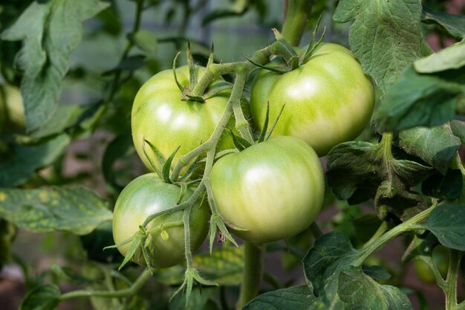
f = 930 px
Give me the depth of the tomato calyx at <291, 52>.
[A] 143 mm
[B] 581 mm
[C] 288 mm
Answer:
[B] 581 mm
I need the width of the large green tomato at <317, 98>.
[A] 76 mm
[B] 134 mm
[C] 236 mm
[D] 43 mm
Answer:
[A] 76 mm
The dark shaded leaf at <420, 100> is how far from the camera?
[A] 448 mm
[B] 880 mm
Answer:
[A] 448 mm
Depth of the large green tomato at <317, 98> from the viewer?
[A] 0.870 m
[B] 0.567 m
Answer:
[B] 0.567 m
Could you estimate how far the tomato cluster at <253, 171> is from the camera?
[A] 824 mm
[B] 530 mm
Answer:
[B] 530 mm
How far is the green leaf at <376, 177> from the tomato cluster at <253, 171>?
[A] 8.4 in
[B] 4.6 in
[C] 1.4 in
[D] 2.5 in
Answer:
[B] 4.6 in
